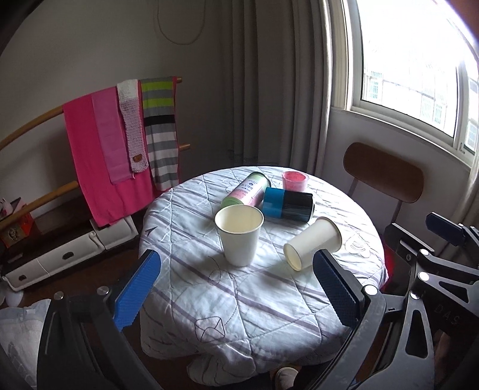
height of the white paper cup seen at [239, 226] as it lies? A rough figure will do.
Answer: Its top is 8cm up.
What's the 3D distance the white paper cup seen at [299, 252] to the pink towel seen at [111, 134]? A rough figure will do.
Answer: Approximately 109cm.
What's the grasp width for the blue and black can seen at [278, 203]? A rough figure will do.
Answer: Roughly 6cm.
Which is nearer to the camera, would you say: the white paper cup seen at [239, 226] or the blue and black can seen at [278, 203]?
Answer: The white paper cup is closer to the camera.
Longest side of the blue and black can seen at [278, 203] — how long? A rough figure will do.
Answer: Best guess, 11cm.
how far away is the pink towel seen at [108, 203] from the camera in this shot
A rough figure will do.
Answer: Close to 95cm.
